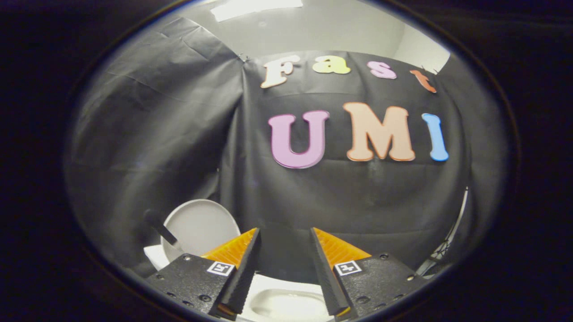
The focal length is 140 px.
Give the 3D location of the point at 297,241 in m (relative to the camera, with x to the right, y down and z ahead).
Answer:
(0.027, 0.376, 0.523)

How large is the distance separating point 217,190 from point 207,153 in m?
0.192

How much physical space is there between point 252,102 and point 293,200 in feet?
2.055

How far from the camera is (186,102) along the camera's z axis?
471 mm

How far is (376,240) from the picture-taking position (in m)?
0.437

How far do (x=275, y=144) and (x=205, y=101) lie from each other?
0.438m

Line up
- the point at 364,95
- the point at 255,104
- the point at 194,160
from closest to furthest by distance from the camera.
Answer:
the point at 194,160 < the point at 364,95 < the point at 255,104

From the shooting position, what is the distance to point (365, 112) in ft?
1.809

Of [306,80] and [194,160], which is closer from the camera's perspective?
[194,160]

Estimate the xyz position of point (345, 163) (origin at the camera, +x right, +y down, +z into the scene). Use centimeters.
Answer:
(21.7, -0.2, 54.0)

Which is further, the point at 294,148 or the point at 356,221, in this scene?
the point at 294,148

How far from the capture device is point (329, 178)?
1.793ft

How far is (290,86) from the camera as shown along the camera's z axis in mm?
683

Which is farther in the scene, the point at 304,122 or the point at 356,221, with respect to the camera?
the point at 304,122

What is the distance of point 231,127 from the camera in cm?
64.9

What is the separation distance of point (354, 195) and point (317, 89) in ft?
1.966

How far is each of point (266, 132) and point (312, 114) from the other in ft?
0.764

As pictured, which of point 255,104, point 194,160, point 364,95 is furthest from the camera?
point 255,104

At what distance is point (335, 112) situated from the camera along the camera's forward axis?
58.7cm

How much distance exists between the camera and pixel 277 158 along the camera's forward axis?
0.615 m

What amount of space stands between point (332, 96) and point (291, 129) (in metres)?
0.278

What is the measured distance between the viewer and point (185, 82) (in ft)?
1.520

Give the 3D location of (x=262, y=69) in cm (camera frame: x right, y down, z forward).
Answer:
(-19.5, -76.9, 78.7)
